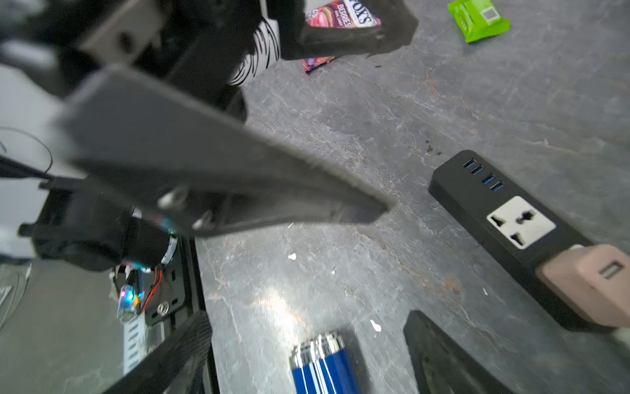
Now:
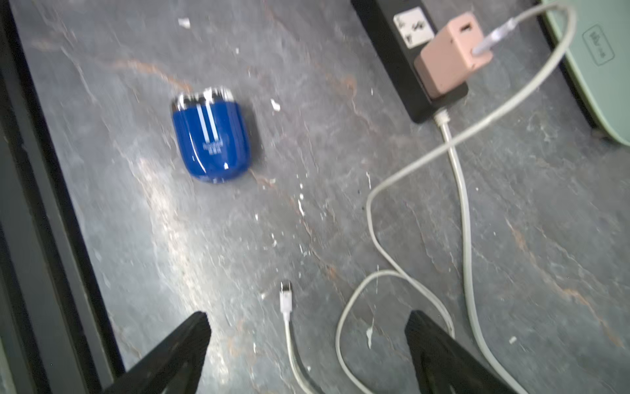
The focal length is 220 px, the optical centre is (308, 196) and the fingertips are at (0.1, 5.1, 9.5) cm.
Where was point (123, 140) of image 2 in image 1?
[258, 376]
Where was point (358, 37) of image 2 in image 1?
[448, 228]
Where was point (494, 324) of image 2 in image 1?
out of view
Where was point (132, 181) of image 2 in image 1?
out of view
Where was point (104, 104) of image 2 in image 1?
[245, 342]
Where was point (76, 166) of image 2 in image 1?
out of view
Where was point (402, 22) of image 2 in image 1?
[500, 219]
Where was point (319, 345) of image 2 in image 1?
out of view
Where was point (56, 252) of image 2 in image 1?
out of view
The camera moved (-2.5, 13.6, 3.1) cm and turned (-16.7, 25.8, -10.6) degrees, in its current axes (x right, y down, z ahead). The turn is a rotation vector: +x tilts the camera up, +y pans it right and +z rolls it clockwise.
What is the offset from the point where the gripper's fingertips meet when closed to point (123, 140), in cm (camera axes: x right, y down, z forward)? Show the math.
Match in image 1: (258, 376)
Lens distortion: small, but non-square pixels can throw off triangulation
Depth ~ 19.3 cm
Right of the camera ~ -16.3 cm
Down from the camera ~ -4.5 cm
Offset = (right, down, depth) - fingertips = (-16.3, -4.5, 19.3) - (0.1, 5.1, 9.5) = (-16.4, -9.6, 9.8) cm
Would the fingertips close on that exact spot? no
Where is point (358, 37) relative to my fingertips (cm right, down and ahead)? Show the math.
Match in image 1: (448, 228)
Lens distortion: small, but non-square pixels can throw off triangulation
Depth ~ 24.5 cm
Right of the camera ~ 5.5 cm
Down from the camera ~ -16.4 cm
Offset = (right, down, depth) - fingertips = (5.5, -16.4, 24.5) - (0.1, 5.1, 9.5) = (5.4, -21.5, 15.0) cm
Would the fingertips close on that exact spot? no
